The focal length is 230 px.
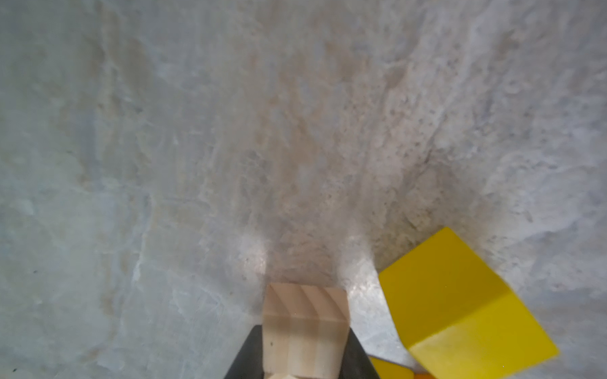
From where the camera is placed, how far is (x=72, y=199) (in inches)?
3.31

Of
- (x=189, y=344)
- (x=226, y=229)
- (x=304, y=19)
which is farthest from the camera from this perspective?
(x=189, y=344)

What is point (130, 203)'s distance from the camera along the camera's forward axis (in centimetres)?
8.4

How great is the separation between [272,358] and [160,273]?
0.06m

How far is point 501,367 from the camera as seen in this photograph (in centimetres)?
6.4

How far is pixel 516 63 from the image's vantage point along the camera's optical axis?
0.213ft

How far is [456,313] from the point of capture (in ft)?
0.20

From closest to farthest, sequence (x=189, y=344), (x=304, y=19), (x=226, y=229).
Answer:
(x=304, y=19)
(x=226, y=229)
(x=189, y=344)

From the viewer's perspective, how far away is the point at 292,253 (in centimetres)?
8.8

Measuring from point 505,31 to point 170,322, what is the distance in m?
0.16

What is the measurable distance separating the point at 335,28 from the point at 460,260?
0.07 metres

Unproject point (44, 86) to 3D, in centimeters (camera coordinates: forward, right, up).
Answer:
(7.2, -8.2, 3.0)

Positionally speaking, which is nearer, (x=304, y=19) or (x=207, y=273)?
(x=304, y=19)

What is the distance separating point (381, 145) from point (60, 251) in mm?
135

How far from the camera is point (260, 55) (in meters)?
0.07

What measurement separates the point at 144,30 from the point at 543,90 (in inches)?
4.42

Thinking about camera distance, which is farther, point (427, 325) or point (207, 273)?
point (207, 273)

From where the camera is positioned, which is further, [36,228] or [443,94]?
[36,228]

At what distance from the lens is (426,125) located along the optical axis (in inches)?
2.79

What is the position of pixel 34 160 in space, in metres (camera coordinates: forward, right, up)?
(0.080, -0.097, 0.010)

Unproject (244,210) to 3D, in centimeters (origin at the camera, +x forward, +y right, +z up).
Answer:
(8.3, -2.2, -0.7)

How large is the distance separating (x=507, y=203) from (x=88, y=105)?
5.54 inches

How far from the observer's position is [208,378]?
0.383ft
